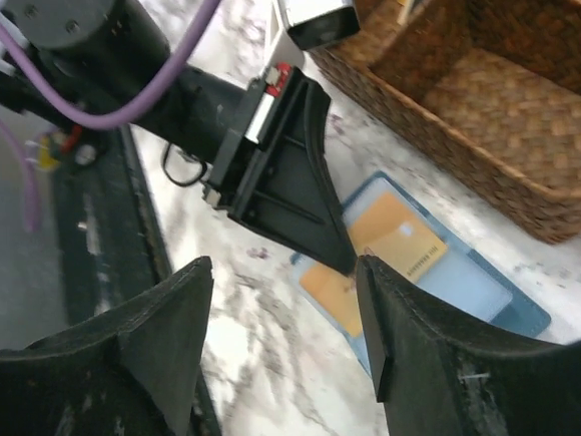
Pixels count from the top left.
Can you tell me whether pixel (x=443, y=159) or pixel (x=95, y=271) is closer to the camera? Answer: pixel (x=443, y=159)
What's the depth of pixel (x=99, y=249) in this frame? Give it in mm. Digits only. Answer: 447
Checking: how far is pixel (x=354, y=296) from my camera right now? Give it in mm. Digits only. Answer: 258
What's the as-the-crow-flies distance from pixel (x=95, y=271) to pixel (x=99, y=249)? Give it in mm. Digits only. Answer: 25
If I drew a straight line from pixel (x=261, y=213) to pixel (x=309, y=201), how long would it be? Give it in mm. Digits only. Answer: 32
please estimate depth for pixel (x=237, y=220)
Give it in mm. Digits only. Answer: 247
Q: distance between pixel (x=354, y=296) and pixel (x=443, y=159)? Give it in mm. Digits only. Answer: 111
